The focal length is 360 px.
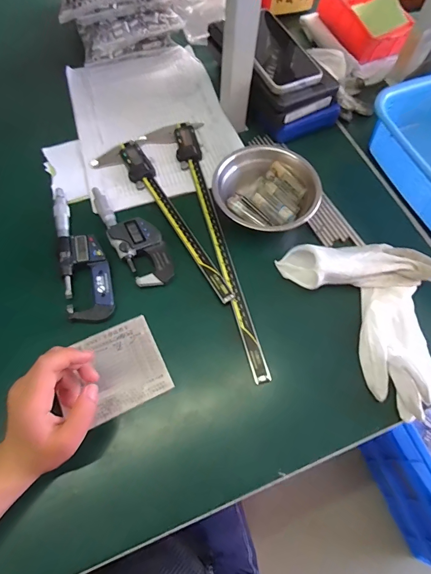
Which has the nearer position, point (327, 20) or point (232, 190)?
point (232, 190)

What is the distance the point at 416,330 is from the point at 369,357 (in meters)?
0.066

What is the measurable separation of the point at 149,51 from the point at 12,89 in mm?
244

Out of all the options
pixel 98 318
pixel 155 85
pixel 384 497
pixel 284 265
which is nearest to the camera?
pixel 98 318

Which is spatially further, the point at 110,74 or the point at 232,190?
the point at 110,74

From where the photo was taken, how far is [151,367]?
38.0cm

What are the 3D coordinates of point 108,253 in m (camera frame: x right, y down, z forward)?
(-0.126, -0.039, 0.427)

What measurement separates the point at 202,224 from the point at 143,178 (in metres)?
0.105

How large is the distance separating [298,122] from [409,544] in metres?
0.998

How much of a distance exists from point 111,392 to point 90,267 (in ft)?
0.480

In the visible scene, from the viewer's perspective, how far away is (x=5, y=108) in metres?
0.613

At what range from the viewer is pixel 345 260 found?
16.13 inches

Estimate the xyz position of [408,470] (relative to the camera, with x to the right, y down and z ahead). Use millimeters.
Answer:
(431, 410, 805)

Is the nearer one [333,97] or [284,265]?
[284,265]

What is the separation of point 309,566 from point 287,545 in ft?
0.203

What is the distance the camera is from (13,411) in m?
0.298

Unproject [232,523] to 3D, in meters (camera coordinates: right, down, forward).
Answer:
(0.024, 0.338, 0.517)

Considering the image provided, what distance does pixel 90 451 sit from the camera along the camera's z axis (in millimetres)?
351

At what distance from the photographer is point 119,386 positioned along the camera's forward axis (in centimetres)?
37.0

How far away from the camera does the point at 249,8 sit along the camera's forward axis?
38.7 centimetres

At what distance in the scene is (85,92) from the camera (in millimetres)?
549

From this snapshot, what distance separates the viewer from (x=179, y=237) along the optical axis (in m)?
0.446

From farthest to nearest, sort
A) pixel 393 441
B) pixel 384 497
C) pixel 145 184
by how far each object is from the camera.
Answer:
pixel 384 497
pixel 393 441
pixel 145 184
